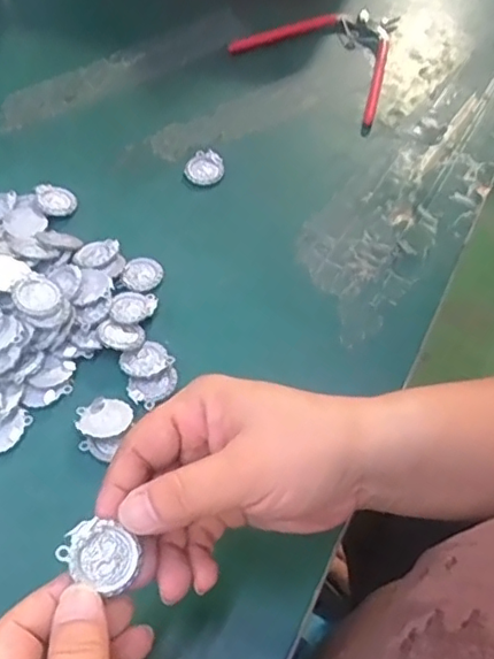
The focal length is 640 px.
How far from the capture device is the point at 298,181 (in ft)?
1.546

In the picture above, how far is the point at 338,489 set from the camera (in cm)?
25.6

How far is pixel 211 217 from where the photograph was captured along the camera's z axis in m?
0.449

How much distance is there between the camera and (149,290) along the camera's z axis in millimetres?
413

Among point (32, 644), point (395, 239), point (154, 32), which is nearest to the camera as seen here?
point (32, 644)

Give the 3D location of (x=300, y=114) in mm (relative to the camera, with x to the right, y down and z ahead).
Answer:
(41, -167, 506)

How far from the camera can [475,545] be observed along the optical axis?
24.8 cm

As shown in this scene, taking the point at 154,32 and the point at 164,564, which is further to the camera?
the point at 154,32

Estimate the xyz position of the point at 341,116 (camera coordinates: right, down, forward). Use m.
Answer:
(0.074, -0.165, 0.507)

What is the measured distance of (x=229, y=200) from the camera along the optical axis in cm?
45.6

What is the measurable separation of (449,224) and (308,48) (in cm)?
20.9

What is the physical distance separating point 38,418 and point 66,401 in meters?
0.018

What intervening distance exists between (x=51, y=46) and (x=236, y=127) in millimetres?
189

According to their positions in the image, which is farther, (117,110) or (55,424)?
(117,110)

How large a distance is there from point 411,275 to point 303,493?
222 mm

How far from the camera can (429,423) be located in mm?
270

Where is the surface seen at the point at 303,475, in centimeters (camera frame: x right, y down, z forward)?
(2.2, 5.7, 25.1)

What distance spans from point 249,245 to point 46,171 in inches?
6.34

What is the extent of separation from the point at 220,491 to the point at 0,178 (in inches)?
12.76

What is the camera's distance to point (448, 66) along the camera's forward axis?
0.540 meters

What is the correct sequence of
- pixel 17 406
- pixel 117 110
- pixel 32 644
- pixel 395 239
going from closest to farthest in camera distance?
pixel 32 644 < pixel 17 406 < pixel 395 239 < pixel 117 110

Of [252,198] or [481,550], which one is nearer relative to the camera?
[481,550]

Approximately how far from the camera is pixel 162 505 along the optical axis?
249 mm
